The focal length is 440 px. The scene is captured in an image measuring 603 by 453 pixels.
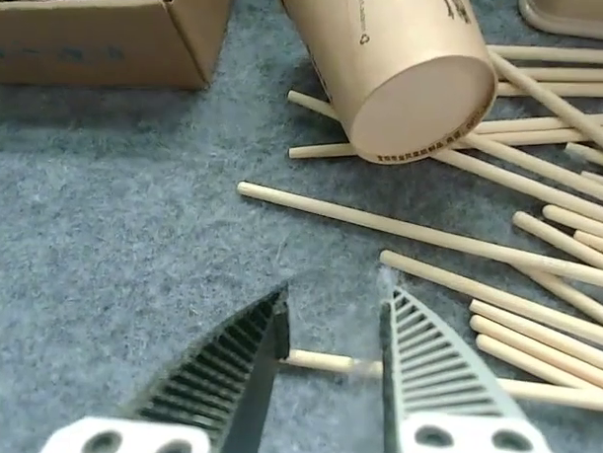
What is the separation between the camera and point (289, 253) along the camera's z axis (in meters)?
0.187

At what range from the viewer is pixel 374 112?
14.8 centimetres

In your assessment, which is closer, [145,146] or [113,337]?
[113,337]

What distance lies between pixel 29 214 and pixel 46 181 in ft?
0.061

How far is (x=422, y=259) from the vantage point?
177 mm

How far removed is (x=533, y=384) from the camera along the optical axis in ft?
0.484

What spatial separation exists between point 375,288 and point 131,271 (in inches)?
4.13

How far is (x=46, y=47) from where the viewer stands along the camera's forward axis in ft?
0.709

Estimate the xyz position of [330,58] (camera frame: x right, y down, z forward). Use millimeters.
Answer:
(10, -59, 157)

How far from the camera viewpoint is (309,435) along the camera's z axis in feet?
0.520

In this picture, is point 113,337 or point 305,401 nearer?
point 305,401

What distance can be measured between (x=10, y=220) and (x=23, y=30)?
89 mm

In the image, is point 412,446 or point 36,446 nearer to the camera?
point 412,446

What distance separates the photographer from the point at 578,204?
171 mm

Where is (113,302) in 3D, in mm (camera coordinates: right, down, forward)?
(-80, 32, 190)

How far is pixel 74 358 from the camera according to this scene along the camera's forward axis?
0.183m

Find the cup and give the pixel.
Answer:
(404, 73)
